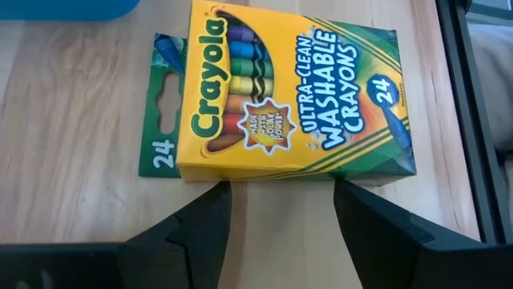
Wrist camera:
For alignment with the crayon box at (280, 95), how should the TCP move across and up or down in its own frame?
left: 0.2 centimeters, up: 3.9 centimeters

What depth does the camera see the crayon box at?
around 10.4 centimeters

